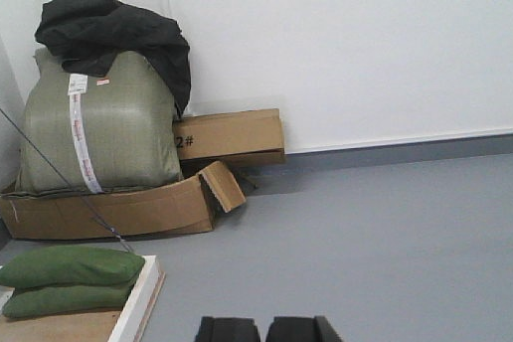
Is the green sack at <59, 263>'s width under 6.5 cm? Answer in JSON.

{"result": false}

